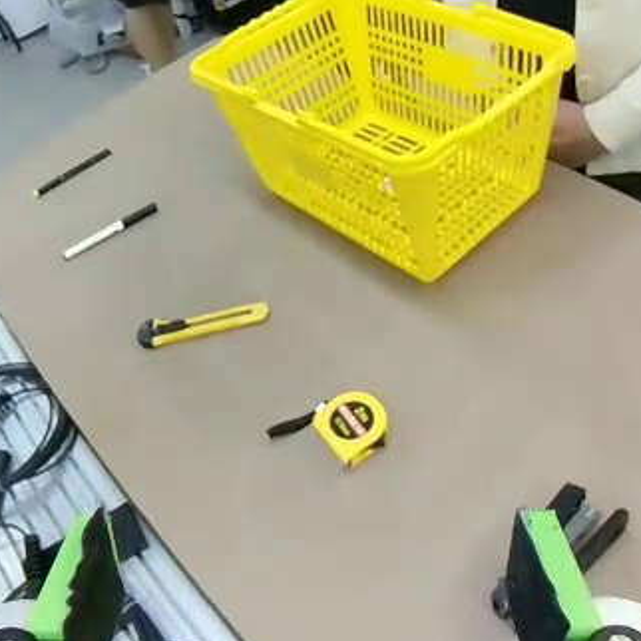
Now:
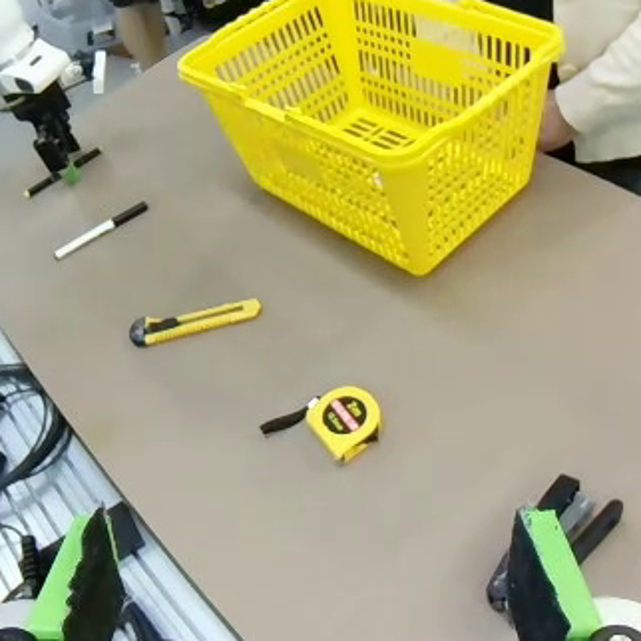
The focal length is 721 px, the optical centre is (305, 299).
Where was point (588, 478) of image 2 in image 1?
[594, 488]
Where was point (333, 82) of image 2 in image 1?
[344, 87]
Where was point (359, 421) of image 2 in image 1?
[366, 426]
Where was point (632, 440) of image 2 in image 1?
[638, 450]
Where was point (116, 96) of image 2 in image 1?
[127, 97]
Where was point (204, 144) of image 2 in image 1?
[214, 146]
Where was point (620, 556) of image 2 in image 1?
[624, 565]
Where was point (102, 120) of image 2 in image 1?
[113, 120]
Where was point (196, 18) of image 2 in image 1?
[206, 21]
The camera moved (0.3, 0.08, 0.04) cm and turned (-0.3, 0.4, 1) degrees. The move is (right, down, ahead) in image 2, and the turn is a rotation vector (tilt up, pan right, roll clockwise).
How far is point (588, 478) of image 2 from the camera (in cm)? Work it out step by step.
Match in image 1: (594, 488)
Lens distortion: too large to triangulate
Depth ≈ 54.0 cm
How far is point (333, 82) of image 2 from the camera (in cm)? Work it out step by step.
Match in image 1: (344, 87)
Lens distortion: too large to triangulate
Depth ≈ 90.2 cm
